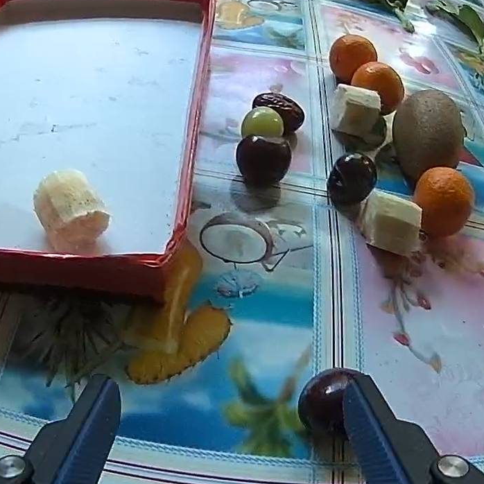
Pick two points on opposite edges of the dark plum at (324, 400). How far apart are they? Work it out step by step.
True size ≈ 2.4 cm
Edge pixels: (316, 435), (333, 367)
Apparent size = sqrt((333 - 316)^2 + (435 - 367)^2) = 70 px
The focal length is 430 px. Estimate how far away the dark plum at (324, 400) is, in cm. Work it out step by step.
Distance = focal length * true size / apparent size = 430 * 2.4 / 70 = 14.7 cm
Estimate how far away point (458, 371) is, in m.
0.17
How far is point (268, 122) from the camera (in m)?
0.21
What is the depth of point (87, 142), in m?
0.21
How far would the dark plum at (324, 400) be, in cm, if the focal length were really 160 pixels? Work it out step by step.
Distance = focal length * true size / apparent size = 160 * 2.4 / 70 = 5.5 cm
